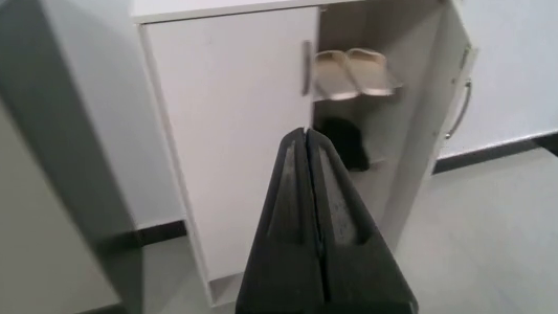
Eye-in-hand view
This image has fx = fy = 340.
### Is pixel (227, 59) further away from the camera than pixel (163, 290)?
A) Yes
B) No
B)

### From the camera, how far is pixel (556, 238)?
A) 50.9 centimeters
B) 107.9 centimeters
B)

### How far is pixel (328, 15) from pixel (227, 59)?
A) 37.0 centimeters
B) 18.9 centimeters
A)

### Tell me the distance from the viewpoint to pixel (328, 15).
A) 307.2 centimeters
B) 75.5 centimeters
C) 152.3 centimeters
B)

